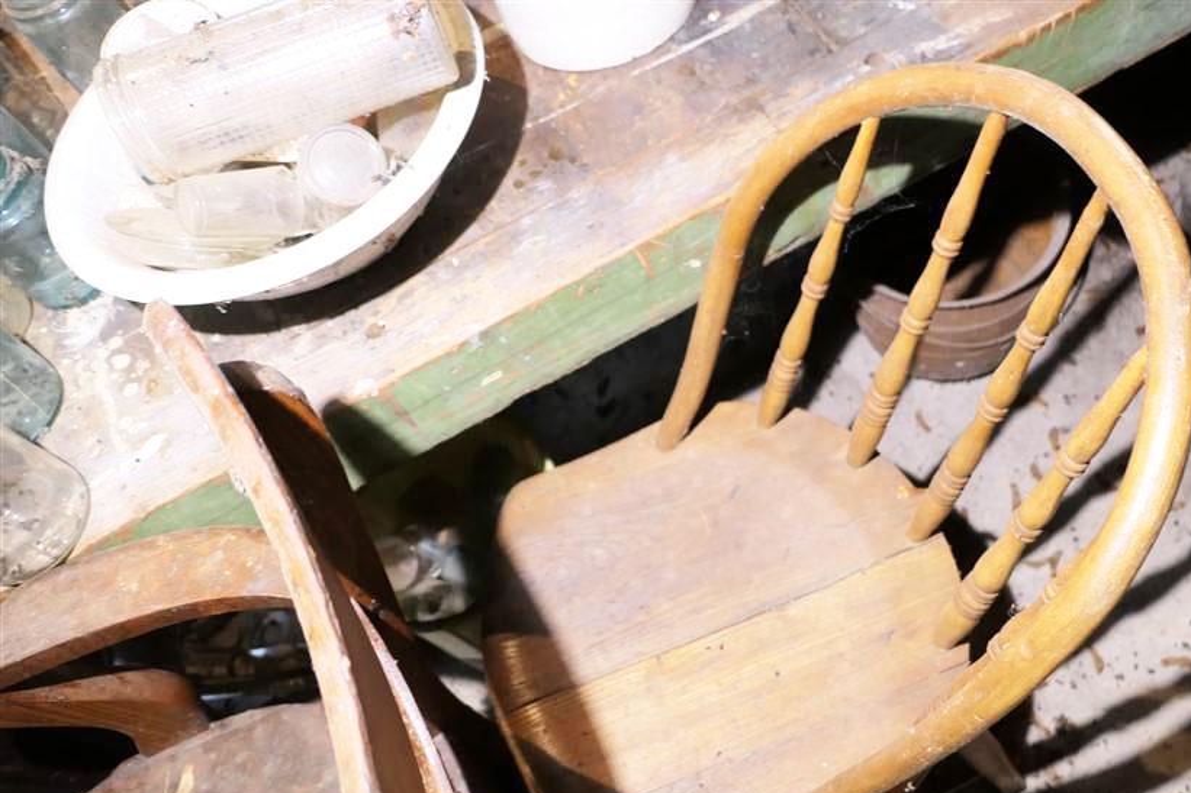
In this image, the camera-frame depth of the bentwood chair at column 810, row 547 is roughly 92 centimetres.
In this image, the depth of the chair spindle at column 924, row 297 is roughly 80 centimetres.
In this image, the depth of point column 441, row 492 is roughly 117 centimetres.
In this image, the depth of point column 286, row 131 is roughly 78 centimetres.
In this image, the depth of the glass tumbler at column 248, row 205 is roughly 76 centimetres.
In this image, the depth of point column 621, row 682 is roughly 89 centimetres.
